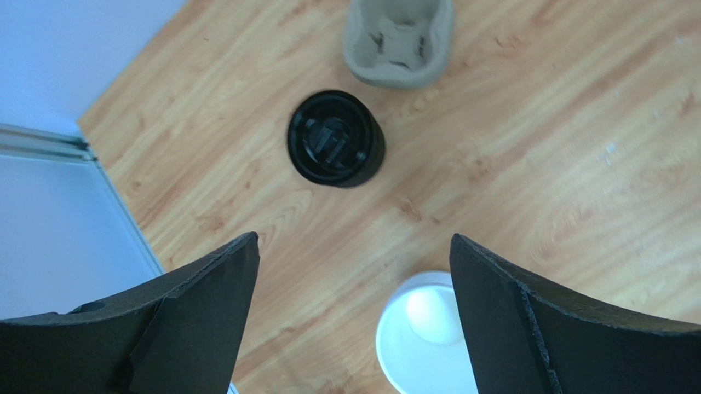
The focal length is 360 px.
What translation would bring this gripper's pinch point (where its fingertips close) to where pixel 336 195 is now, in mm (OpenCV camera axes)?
(-22, -25, 280)

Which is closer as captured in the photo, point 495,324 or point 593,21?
point 495,324

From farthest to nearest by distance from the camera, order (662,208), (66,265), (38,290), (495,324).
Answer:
(66,265) > (38,290) > (662,208) > (495,324)

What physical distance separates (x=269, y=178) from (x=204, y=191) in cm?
10.0

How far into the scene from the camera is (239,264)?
0.123 metres

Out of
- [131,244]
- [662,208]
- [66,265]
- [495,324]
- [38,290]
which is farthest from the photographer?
[131,244]

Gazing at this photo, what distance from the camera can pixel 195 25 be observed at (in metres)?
0.488

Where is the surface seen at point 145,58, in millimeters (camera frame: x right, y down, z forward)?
(-305, -206, 511)

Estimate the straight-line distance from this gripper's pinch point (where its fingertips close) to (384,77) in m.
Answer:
0.245

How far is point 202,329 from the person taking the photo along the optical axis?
0.309ft

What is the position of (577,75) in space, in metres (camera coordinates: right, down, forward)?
(0.227, -0.128, 0.361)

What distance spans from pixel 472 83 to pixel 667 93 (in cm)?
18.1

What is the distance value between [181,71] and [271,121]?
0.162 m

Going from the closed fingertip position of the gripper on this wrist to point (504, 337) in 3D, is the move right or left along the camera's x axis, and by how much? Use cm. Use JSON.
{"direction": "right", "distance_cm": 4.0}

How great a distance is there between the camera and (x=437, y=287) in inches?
10.10

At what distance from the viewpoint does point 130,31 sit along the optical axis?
0.479m

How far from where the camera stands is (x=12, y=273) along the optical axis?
0.400m

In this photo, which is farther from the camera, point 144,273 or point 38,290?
point 144,273

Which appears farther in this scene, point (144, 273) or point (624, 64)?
point (144, 273)

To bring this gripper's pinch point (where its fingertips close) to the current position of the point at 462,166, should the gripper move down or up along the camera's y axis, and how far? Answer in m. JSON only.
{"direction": "up", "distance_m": 0.057}

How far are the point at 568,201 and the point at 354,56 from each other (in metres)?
0.265

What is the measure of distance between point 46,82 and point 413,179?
49.9cm

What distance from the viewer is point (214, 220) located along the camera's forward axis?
0.476 meters

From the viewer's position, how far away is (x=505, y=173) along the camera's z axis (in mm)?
378

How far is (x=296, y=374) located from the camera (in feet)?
1.446

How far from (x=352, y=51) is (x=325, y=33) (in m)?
0.099

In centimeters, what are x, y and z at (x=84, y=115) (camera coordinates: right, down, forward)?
(-41.7, -13.0, 54.1)
